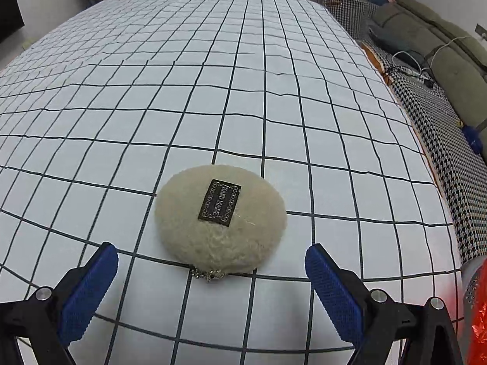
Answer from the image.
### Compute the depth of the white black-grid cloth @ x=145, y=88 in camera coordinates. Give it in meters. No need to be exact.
0.25 m

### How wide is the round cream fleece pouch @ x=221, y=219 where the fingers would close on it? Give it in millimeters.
70 mm

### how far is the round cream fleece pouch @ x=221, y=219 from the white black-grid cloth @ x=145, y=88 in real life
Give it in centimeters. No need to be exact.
21 cm

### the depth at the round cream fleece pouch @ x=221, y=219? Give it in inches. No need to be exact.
4 in

